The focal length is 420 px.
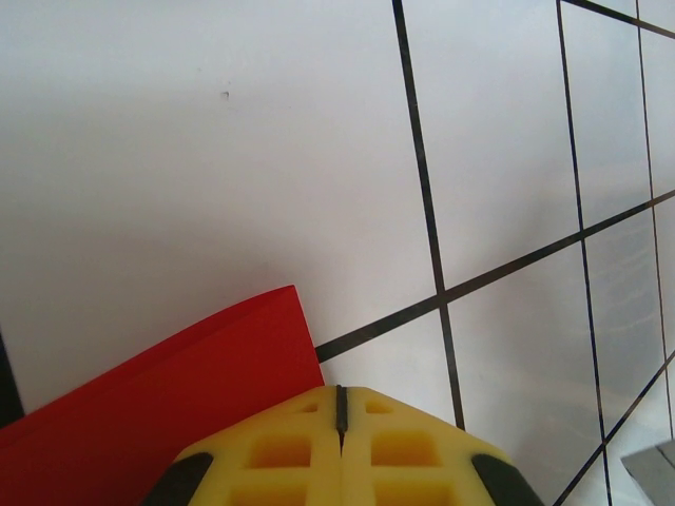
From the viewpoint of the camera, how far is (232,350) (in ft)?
0.244

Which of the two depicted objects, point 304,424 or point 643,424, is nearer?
point 304,424

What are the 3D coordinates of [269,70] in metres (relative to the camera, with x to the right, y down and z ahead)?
(-0.014, -0.039, 0.087)

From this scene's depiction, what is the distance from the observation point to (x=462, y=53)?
129mm

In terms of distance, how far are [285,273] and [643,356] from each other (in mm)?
236

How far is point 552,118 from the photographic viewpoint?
16.6cm

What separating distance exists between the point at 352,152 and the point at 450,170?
0.126 ft

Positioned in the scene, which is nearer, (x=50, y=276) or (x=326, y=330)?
(x=50, y=276)

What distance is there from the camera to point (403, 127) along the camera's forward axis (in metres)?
0.112

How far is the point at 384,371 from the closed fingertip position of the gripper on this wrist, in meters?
0.018

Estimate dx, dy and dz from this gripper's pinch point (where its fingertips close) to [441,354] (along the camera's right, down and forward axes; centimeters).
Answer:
(2.9, -0.5, 2.8)

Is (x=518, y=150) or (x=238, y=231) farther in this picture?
(x=518, y=150)

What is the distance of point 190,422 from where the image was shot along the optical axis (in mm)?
69

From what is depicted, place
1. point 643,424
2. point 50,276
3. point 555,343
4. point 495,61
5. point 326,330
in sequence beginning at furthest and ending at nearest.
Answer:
point 643,424 → point 555,343 → point 495,61 → point 326,330 → point 50,276

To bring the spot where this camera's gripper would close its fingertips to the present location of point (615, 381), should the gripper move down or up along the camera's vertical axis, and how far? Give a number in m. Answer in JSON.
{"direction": "down", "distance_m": 0.028}

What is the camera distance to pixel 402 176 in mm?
112

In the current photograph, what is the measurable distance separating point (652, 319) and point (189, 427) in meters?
0.270

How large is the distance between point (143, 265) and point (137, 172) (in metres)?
0.016

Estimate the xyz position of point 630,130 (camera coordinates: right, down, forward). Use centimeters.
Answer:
(15.8, -6.7, 22.1)

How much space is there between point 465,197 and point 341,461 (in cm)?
9.2

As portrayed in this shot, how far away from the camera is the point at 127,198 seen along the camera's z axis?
7.1cm

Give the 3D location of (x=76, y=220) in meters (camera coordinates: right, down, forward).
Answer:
(-0.041, -0.006, 0.066)

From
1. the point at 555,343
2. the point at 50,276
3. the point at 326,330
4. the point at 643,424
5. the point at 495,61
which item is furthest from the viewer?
the point at 643,424

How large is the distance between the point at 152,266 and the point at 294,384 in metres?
0.035

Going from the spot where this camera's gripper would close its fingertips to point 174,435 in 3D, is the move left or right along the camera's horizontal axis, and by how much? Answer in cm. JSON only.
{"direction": "left", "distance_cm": 2.8}

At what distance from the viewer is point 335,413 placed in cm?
7.7

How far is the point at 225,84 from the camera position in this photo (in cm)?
8.1
